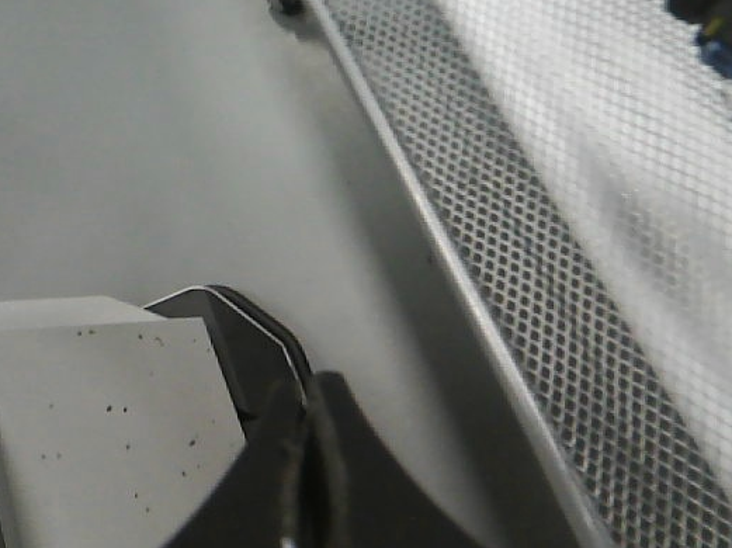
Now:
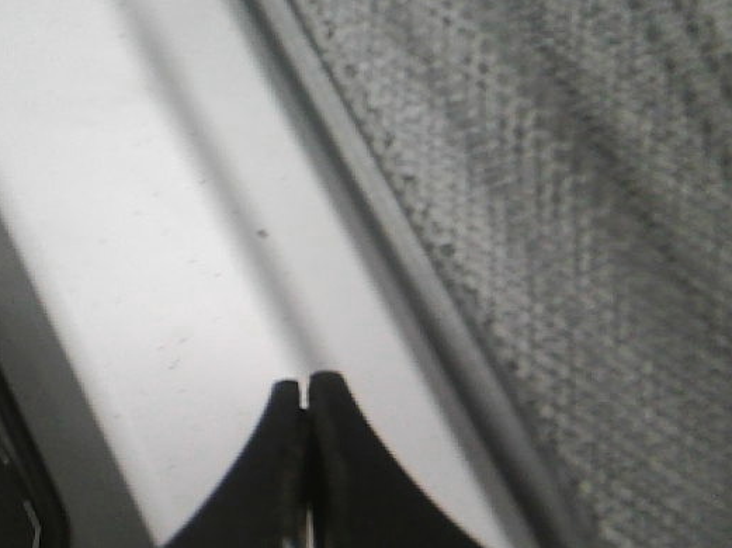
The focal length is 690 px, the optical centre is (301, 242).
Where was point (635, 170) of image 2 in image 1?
out of view
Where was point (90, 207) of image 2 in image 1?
[614, 153]
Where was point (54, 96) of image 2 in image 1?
[580, 81]
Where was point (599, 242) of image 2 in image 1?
out of view
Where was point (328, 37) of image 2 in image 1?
out of view
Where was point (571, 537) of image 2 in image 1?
out of view
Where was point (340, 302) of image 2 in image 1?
out of view
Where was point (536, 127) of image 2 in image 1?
out of view
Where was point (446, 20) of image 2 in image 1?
out of view
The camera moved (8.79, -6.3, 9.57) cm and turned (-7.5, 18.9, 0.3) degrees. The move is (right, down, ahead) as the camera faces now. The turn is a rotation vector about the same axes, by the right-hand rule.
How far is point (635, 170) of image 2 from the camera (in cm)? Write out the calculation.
Match in image 1: out of view, so can't triangulate
Estimated depth ≈ 21.8 cm
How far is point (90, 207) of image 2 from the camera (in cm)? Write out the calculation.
Match in image 1: (614, 153)
Lens distortion: small
Without the rotation = (614, 153) rotated by (7.5, -18.9, -0.3) degrees = (371, 69)
Shift in x = 371 − 90 = 281 px
Pixels from centre = 371 − 301 = 70 px
Depth = (focal length × move right − pixels from centre × move ahead) ÷ shift = (690 × 8.79 − 70 × 9.57) ÷ 281 = (6065.1 − 669.9) ÷ 281 = 5395.2 ÷ 281 = 19.2 cm
